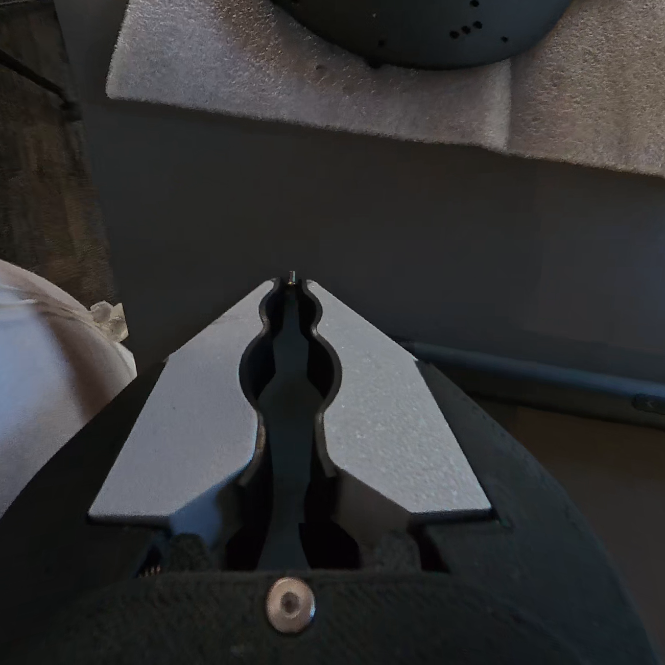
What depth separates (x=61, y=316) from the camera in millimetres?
149

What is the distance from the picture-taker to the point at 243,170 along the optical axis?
16.4cm

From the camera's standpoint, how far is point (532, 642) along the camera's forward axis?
5.1 centimetres

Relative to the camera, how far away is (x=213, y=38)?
175mm

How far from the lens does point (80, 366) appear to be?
0.14 m

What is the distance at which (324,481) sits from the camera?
2.96 inches

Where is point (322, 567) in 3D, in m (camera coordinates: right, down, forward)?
(-0.005, 0.076, 0.136)

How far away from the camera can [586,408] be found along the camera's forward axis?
0.15 metres

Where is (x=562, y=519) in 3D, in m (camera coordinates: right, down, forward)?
(0.035, 0.029, 0.068)

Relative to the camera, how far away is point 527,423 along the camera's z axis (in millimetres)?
156

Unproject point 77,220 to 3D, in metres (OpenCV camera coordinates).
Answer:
(-0.804, -0.352, 1.205)

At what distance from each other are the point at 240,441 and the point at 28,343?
4.02 inches

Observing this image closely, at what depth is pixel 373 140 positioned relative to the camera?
175mm
